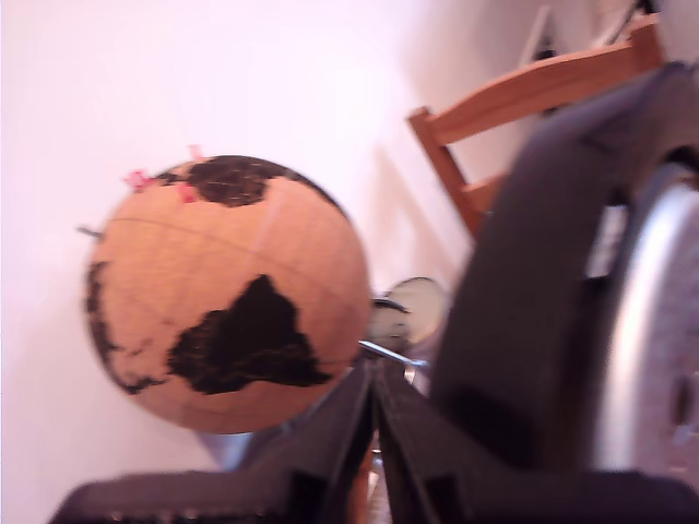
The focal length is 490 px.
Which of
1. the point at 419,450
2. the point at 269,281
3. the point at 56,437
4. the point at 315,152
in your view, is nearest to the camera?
the point at 419,450

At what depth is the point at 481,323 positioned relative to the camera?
12.8 centimetres

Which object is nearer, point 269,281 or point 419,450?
point 419,450

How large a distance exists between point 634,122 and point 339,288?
0.261 metres

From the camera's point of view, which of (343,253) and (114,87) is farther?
(114,87)

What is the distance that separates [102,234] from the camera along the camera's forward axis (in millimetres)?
381

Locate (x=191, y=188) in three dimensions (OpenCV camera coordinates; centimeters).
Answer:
(-11.8, -5.3, 36.0)

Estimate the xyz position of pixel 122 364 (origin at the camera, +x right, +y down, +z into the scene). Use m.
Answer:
(-0.163, 0.073, 0.352)

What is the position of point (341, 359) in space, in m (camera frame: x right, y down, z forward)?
(-0.010, 0.081, 0.405)

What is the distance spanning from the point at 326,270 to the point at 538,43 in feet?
3.432

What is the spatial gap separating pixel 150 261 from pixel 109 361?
8.7 centimetres

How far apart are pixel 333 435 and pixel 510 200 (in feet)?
0.287

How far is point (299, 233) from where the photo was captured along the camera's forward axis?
36.6cm

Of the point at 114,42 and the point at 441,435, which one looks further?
the point at 114,42

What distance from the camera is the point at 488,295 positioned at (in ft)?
0.430

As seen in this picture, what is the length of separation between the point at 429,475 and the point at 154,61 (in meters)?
0.564

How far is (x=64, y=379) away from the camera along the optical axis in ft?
1.483

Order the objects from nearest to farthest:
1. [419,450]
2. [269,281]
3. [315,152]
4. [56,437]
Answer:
[419,450] < [269,281] < [56,437] < [315,152]

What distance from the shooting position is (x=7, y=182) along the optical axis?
42.9cm

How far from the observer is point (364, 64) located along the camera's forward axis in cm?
76.3

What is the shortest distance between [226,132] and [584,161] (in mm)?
514

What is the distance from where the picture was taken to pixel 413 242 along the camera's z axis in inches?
32.55

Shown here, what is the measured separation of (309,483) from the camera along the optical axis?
0.217 feet
